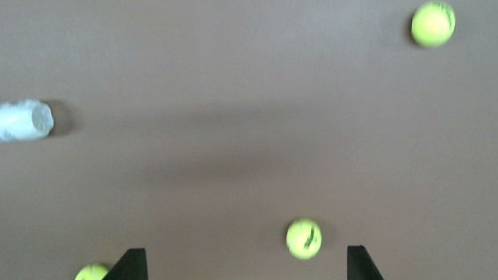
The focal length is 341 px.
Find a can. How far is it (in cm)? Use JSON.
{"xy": [17, 120], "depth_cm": 60.1}
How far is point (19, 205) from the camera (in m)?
0.727
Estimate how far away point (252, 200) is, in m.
0.690
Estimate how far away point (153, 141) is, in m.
0.676
